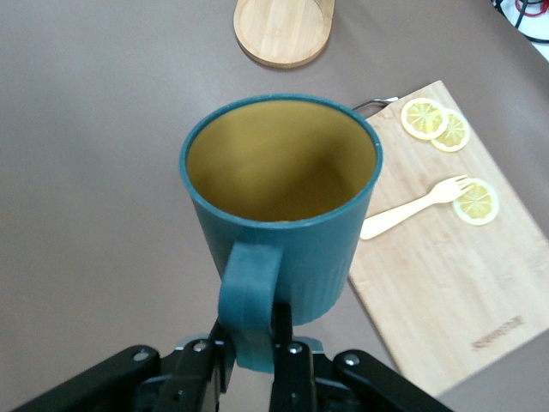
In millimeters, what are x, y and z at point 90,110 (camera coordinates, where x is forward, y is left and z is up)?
(438, 248, 132)

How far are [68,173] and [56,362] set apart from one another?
0.224 meters

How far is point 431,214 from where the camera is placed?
1.336 ft

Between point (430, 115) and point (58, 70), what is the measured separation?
50.2 centimetres

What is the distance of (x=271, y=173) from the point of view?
18.3cm

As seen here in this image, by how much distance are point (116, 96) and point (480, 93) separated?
501mm

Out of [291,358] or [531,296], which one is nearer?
[291,358]

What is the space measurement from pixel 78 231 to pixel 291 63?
1.148 ft

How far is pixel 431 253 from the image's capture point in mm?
399

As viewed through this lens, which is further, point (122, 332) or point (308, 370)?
point (122, 332)

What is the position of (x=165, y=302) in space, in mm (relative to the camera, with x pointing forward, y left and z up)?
(391, 132, -110)

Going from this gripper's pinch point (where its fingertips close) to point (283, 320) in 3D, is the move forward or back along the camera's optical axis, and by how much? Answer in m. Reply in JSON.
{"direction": "back", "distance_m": 0.021}

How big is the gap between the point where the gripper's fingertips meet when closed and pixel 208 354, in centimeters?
5.5

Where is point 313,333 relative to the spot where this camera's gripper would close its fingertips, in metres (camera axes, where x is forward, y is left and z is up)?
(0.224, -0.053, -0.082)

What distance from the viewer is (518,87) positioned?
0.461 m

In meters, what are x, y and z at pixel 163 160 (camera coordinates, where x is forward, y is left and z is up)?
(0.428, 0.147, 0.064)

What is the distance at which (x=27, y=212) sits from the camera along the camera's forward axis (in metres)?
0.408

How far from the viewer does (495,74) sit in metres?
0.467

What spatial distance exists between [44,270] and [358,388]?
0.423m

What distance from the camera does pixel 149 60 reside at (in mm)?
457

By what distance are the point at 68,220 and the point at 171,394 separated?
1.301ft

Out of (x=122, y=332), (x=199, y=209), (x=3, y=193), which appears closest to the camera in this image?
(x=199, y=209)

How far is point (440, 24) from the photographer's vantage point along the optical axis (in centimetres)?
48.3

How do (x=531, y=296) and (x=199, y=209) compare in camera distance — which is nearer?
(x=199, y=209)

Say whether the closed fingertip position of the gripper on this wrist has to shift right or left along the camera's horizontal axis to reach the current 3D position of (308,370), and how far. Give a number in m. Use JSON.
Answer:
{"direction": "right", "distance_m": 0.020}

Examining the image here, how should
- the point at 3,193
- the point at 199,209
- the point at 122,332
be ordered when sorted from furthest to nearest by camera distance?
the point at 3,193
the point at 122,332
the point at 199,209

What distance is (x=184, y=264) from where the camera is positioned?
0.401 meters
